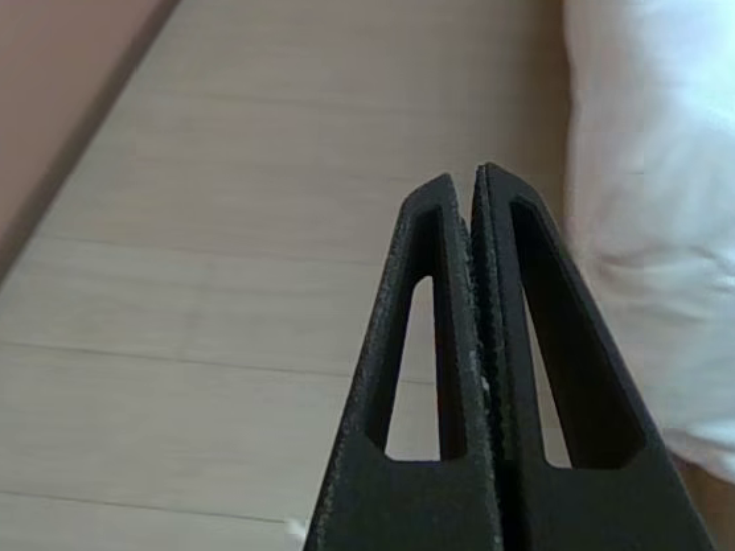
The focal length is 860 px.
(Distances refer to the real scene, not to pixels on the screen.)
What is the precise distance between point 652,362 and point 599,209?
105mm

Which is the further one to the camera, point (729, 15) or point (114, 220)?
point (114, 220)

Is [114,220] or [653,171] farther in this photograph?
[114,220]

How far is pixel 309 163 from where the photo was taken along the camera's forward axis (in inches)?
51.58

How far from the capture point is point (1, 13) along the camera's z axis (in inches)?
41.83

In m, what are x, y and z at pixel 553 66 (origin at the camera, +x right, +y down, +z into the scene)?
(0.335, -0.377, 1.519)

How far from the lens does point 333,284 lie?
1122 millimetres

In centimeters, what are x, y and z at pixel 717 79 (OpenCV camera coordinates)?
(20.0, -11.2, 47.9)

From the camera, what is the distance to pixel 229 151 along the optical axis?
4.361 ft

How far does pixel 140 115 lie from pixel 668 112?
1070 mm

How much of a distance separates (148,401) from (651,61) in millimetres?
684

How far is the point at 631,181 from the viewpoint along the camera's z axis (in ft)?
1.656

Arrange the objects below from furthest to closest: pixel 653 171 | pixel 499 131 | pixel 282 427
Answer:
1. pixel 499 131
2. pixel 282 427
3. pixel 653 171

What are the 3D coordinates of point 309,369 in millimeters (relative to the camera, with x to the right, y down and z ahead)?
(-67, 110, 1020)

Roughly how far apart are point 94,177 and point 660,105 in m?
0.969

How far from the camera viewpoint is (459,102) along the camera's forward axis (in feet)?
4.716

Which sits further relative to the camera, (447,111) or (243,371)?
(447,111)

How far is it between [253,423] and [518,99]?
771 millimetres

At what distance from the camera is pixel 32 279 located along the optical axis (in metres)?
1.123

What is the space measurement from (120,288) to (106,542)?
0.356m

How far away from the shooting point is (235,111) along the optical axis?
4.619 feet

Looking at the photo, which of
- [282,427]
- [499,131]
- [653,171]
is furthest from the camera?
[499,131]

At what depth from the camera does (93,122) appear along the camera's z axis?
4.442ft
